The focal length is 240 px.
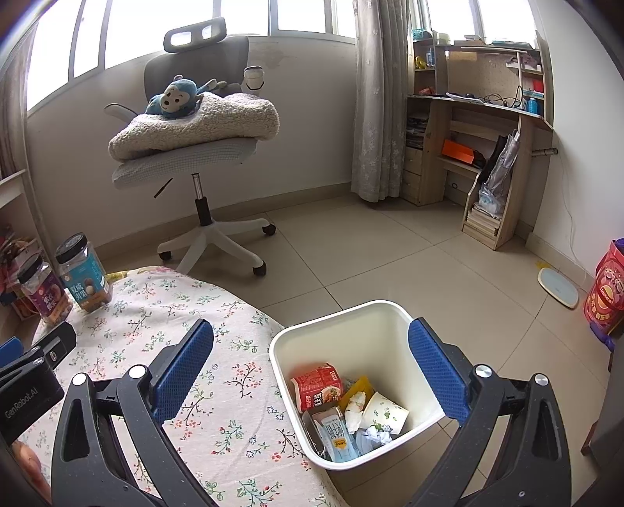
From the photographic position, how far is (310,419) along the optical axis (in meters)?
0.375

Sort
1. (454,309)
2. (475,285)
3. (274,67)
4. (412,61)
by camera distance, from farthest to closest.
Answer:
(412,61)
(274,67)
(475,285)
(454,309)

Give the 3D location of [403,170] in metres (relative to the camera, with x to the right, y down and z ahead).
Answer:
(0.573, -0.534, 1.376)

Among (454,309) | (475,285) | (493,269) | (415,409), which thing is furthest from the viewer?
(493,269)

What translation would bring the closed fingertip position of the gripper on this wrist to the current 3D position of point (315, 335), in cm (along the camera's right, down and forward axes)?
(0.5, 9.0, 23.6)

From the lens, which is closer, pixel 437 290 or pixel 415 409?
pixel 415 409

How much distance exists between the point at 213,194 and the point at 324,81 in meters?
0.933

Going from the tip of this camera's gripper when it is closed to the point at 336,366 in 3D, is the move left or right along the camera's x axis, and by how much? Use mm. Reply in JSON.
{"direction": "right", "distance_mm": 46}

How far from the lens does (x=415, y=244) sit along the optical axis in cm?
104.9

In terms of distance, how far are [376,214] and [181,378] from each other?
4.377 ft

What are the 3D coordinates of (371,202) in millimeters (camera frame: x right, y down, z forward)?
(354, -313, 1375)

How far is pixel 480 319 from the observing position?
2.105ft

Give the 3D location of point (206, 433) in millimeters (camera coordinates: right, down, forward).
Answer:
(-127, 215, 209)

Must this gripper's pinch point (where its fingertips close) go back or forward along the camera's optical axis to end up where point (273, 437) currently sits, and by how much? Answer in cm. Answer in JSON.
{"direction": "forward", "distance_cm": 8.3}

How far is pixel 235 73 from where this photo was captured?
0.773m

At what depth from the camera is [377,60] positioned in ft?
2.972

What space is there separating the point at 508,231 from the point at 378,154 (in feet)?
2.764

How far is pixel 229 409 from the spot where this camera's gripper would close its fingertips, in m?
0.216

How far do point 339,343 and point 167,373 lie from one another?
0.358 m

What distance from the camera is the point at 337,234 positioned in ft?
3.722

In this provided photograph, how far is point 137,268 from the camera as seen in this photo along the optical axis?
969 mm

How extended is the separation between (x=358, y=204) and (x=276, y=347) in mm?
1238

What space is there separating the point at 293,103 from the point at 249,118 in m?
0.791

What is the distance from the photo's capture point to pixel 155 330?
345 mm

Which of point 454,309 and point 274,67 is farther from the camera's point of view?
point 274,67

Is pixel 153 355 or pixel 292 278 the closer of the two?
pixel 153 355

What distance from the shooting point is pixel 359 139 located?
4.117 feet
